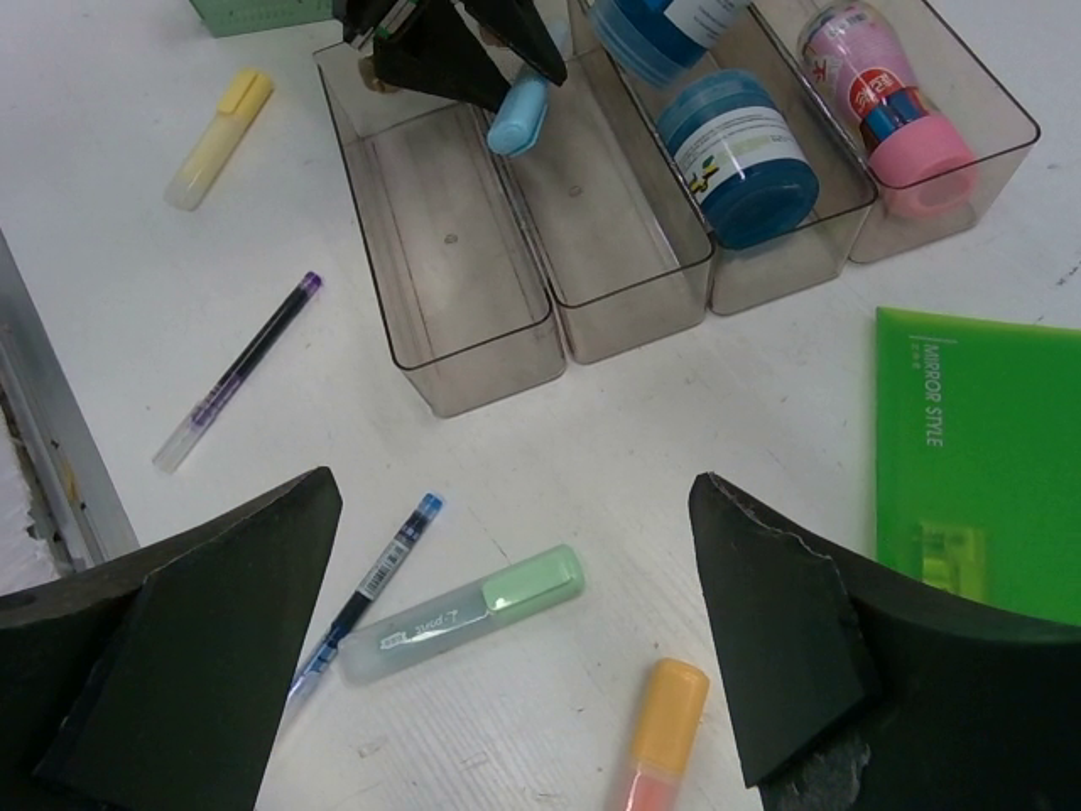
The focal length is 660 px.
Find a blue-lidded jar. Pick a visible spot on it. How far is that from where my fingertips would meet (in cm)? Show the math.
Where the fingertips would meet: at (513, 489), depth ≈ 14.9 cm
Blue-lidded jar: at (733, 147), depth ≈ 31.4 cm
Forward = object depth - fingertip depth = 31.4 - 14.9 = 16.5 cm
Right of the fingertips ≈ 9.8 cm
Down from the fingertips ≈ -14.4 cm
Total distance = sqrt(forward^2 + right^2 + down^2) = sqrt(16.5^2 + 9.8^2 + (-14.4)^2) = 24.0 cm
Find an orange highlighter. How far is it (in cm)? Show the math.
Location: (678, 691)
Edges: (636, 732), (691, 748)
Span in the image = sqrt((691 - 636)^2 + (748 - 732)^2) = 57 px
Real span ≈ 2.3 cm
Distance from the camera = focal length * real span / span in the image = 660 * 2.3 / 57 = 26.6 cm
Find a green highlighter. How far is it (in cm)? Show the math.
Location: (549, 578)
Edges: (343, 665), (580, 566)
Span in the image = sqrt((580 - 343)^2 + (665 - 566)^2) = 257 px
Real span ≈ 12.0 cm
Distance from the camera = focal length * real span / span in the image = 660 * 12.0 / 257 = 30.8 cm
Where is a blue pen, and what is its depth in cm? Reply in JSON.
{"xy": [433, 507], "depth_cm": 33.3}
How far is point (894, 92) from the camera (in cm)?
34.0
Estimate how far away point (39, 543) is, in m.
0.360
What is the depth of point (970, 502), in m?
0.290
